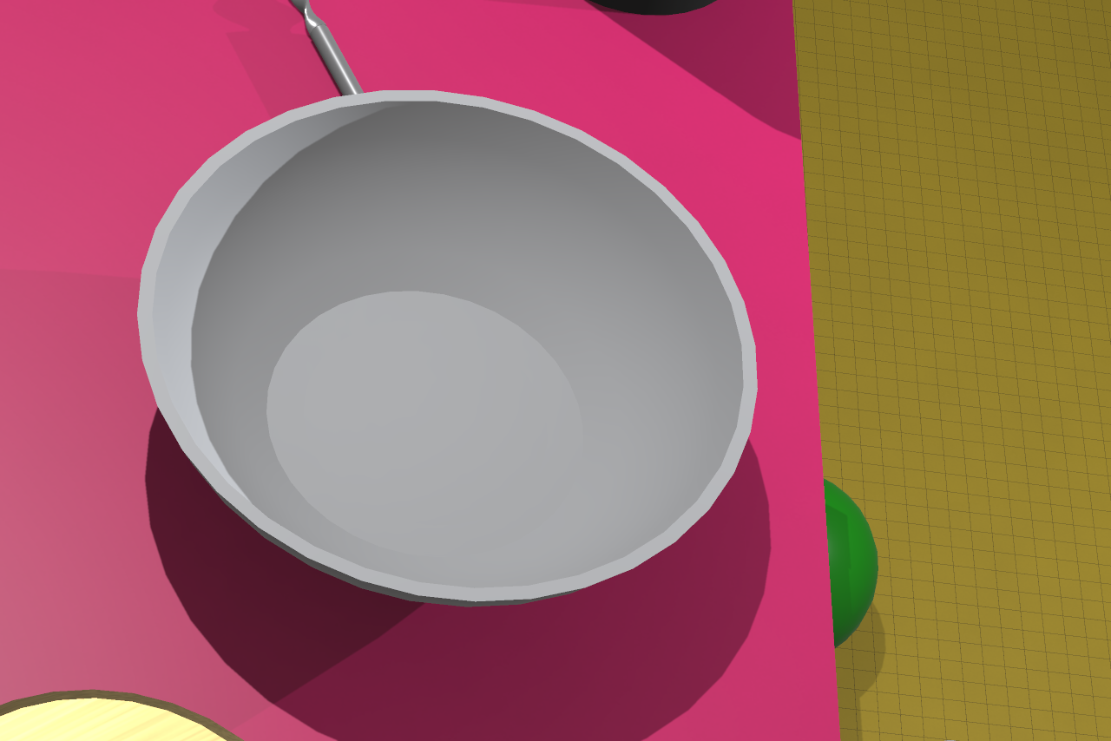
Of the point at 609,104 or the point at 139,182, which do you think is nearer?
the point at 139,182

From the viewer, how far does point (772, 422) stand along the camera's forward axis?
648 mm

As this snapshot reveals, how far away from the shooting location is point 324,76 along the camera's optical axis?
2.229 ft

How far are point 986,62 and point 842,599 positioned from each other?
342 mm

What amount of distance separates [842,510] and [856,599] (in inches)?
1.25

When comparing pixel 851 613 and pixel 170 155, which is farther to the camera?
pixel 851 613

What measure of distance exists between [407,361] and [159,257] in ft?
0.21

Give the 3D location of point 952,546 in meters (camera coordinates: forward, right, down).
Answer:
(1.131, 0.153, 0.068)

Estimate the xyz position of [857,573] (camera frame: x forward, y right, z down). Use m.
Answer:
(1.040, 0.107, 0.072)

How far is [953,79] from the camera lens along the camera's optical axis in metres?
1.28

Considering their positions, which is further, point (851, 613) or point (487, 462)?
point (851, 613)

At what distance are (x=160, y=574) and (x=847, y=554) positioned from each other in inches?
18.91

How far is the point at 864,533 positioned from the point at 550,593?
0.49 metres

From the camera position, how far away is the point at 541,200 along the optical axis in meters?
0.64

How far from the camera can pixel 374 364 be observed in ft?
2.07

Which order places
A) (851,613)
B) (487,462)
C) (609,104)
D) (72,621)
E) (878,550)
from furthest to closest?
1. (878,550)
2. (851,613)
3. (609,104)
4. (487,462)
5. (72,621)

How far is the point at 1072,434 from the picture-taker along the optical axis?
1.18m

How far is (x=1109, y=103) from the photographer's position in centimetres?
128.7

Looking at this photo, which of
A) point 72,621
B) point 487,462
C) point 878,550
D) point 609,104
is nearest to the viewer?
point 72,621

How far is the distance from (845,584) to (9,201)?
0.47m

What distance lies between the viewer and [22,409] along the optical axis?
61.0 centimetres

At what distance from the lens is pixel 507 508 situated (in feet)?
2.02

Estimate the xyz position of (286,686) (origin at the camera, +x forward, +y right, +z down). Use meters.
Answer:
(0.585, -0.054, 0.063)
